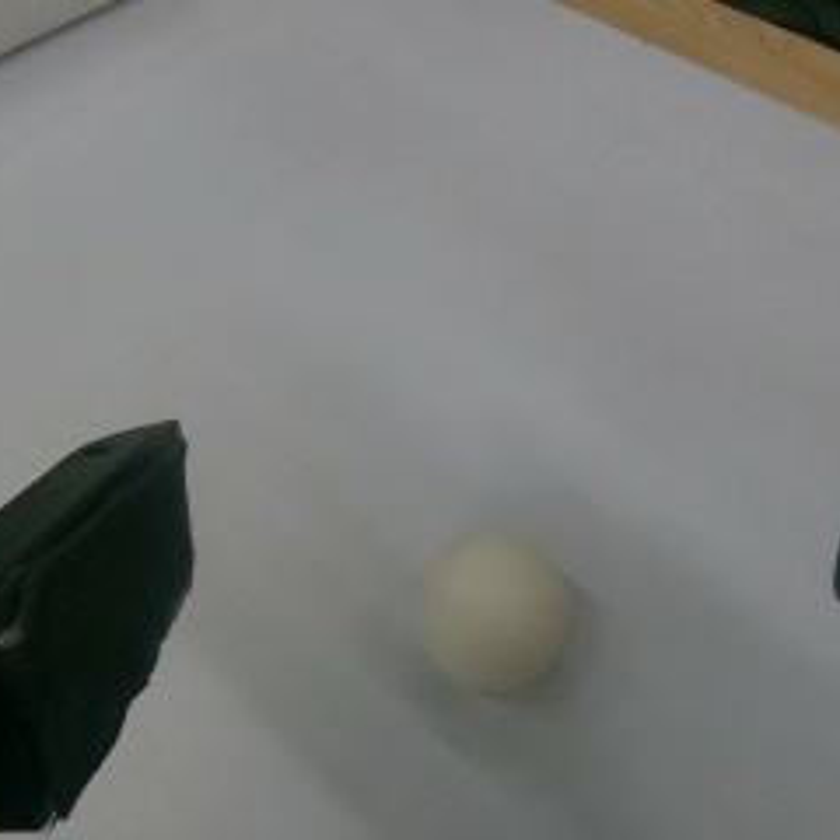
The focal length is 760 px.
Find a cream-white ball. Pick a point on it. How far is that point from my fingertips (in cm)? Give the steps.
Where the fingertips would meet: at (496, 463), depth ≈ 11.2 cm
Cream-white ball: at (495, 593), depth ≈ 18.3 cm
Forward = object depth − fingertip depth = 18.3 − 11.2 = 7.1 cm
Right of the fingertips ≈ 0.5 cm
Down from the fingertips ≈ 3.5 cm
Total distance = √(forward² + right² + down²) = √(7.1² + 0.5² + 3.5²) = 7.9 cm
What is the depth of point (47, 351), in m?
0.263
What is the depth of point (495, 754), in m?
0.198
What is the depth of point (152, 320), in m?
0.272
